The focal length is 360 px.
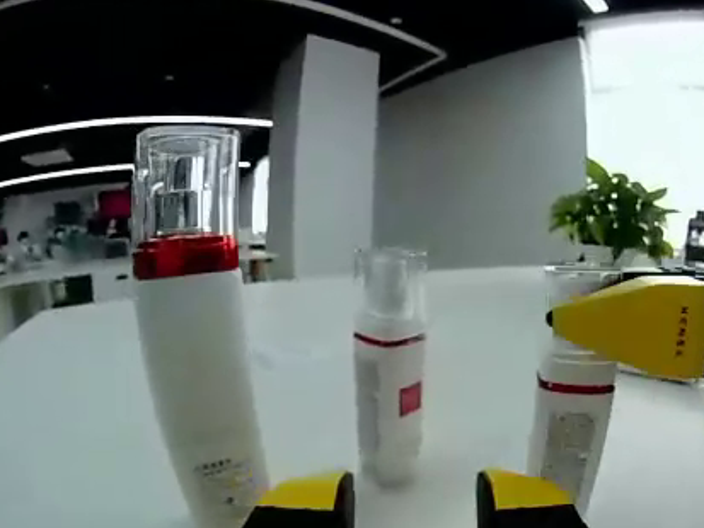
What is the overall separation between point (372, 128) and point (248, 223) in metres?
2.618

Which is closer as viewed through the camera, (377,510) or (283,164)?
(377,510)

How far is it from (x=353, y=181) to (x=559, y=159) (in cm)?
159.1

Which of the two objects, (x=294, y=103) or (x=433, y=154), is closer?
(x=294, y=103)

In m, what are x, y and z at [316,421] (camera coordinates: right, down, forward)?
(-0.027, 0.108, 0.234)

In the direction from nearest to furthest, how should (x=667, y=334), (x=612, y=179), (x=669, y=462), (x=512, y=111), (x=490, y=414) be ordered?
(x=667, y=334), (x=669, y=462), (x=490, y=414), (x=612, y=179), (x=512, y=111)

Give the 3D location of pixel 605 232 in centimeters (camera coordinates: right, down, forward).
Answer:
(61.9, -9.7, 73.3)

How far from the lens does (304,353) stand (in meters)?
0.381

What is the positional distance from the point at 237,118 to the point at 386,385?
4.997 metres

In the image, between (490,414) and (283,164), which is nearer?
(490,414)

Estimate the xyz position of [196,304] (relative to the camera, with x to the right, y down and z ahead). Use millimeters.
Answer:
(-49, 11, 106)

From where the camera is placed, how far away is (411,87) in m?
3.560

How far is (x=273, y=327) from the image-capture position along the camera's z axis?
487 millimetres

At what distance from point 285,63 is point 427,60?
1335 mm

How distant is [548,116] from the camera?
2237mm

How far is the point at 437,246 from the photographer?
328.8 cm

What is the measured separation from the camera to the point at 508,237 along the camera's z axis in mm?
2602

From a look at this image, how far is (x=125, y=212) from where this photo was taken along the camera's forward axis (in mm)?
3883

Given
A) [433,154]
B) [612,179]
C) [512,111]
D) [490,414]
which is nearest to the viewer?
[490,414]

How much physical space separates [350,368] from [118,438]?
8.62 inches

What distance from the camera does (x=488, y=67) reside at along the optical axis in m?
2.676

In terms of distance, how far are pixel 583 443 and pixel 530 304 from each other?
59.9 cm

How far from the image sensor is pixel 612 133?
5.998ft
